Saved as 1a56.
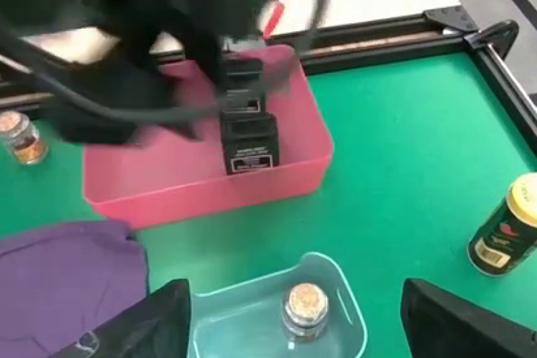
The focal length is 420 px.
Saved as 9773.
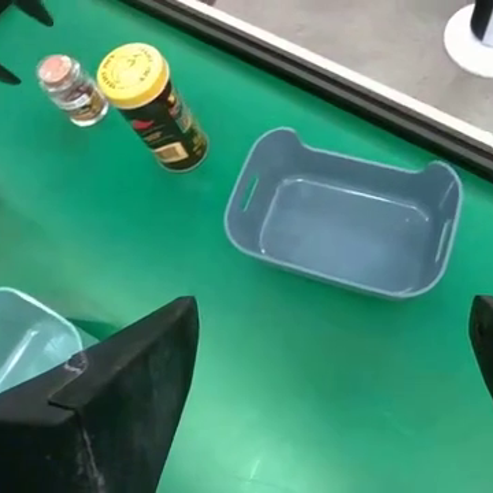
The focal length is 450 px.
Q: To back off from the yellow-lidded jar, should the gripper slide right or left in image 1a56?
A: Left
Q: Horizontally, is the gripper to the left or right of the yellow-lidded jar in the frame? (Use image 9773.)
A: Right
